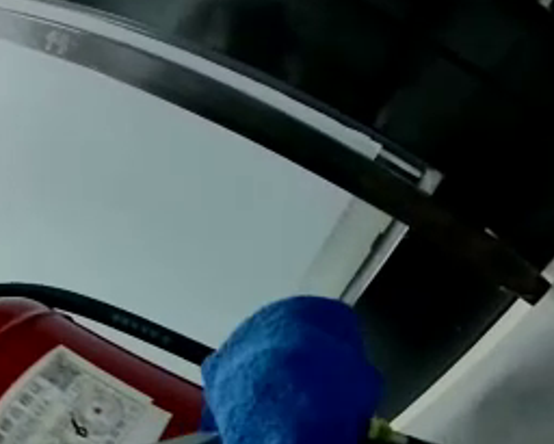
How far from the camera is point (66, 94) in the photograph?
0.335 m

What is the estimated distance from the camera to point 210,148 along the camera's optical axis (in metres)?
0.329

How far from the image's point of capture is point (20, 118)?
35.5 centimetres

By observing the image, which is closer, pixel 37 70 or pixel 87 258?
pixel 37 70

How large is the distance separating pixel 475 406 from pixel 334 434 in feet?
1.066

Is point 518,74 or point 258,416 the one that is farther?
point 518,74

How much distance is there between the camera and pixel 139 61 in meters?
0.223

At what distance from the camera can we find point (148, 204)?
1.197ft

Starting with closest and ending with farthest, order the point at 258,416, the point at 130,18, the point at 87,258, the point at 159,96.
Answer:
the point at 258,416, the point at 159,96, the point at 130,18, the point at 87,258

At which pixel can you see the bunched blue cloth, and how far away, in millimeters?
(291, 377), 85 millimeters

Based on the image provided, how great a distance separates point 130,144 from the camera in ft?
1.124

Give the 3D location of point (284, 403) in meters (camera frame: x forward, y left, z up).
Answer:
(0.080, -0.002, -0.049)

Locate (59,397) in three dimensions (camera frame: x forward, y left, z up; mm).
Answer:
(101, 85, -64)

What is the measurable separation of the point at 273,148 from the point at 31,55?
33.7 centimetres

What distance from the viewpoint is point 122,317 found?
182mm

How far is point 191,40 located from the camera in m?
0.292

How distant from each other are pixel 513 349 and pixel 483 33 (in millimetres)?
307

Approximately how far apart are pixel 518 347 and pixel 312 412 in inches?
12.63
